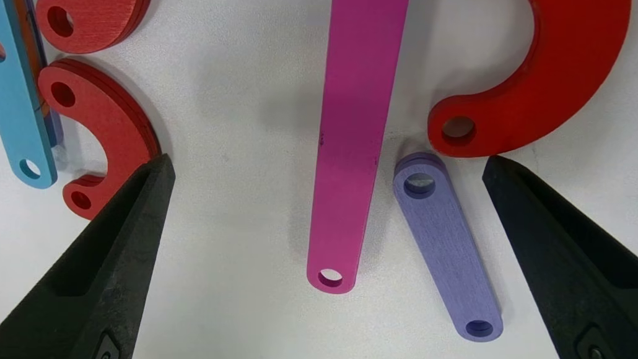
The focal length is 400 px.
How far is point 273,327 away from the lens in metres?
0.201

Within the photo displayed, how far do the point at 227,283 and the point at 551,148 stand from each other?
146 mm

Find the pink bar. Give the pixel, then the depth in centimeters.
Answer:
[355, 125], 12.3 centimeters

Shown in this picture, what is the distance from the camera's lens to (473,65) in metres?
0.118

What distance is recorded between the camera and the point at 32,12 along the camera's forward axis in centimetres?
13.6

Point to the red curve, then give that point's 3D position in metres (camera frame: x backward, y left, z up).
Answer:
(560, 70), at (-0.108, -0.063, 0.029)

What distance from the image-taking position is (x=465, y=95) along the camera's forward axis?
0.122 metres

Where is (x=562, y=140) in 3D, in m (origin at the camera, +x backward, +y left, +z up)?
(-0.124, -0.074, 0.012)

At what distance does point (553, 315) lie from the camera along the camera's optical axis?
0.093 metres

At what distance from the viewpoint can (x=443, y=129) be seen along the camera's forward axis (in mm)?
125

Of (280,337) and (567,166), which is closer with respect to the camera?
(567,166)

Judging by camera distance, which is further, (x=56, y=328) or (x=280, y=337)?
(x=280, y=337)

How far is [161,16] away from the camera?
130 millimetres

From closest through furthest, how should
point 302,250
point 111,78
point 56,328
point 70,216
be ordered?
point 56,328 → point 111,78 → point 302,250 → point 70,216

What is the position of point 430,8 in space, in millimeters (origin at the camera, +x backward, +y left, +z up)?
(-113, -31, 48)

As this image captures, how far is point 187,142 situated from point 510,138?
113 mm

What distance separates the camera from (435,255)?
149 mm

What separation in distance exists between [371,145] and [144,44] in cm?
8.6

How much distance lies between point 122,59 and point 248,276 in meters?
0.106
